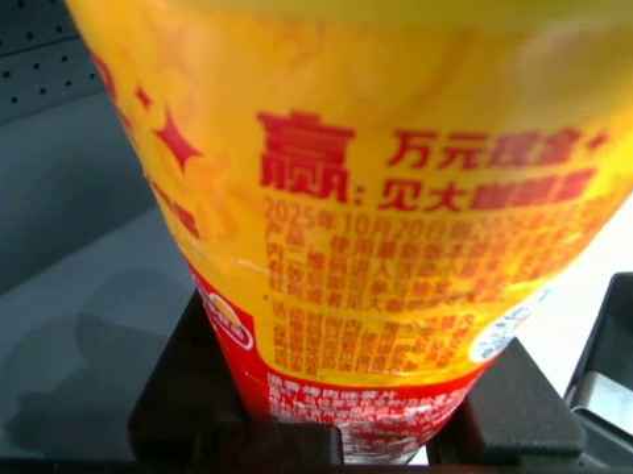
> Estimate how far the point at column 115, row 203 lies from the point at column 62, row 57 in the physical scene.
roughly 0.150 m
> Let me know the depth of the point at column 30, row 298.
0.262 m, roughly.
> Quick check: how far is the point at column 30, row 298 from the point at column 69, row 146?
Roughly 0.149 m.
